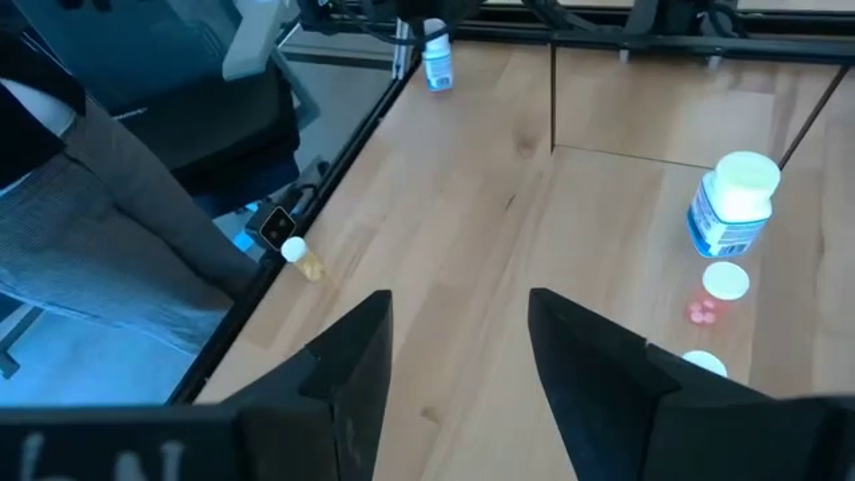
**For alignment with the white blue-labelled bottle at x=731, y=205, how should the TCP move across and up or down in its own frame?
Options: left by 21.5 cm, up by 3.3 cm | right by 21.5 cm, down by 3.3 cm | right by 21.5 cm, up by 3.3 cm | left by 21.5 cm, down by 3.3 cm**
right by 21.5 cm, down by 3.3 cm

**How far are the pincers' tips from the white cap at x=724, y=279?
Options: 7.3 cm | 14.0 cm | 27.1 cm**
27.1 cm

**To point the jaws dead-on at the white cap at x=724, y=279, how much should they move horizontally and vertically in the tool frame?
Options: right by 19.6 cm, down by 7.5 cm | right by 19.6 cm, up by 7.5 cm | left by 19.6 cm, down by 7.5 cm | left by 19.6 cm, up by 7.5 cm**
right by 19.6 cm, down by 7.5 cm

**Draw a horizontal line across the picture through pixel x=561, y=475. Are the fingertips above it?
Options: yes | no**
yes

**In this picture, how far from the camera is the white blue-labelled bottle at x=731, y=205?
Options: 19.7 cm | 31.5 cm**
31.5 cm

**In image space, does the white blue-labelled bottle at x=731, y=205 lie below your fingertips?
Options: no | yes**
no

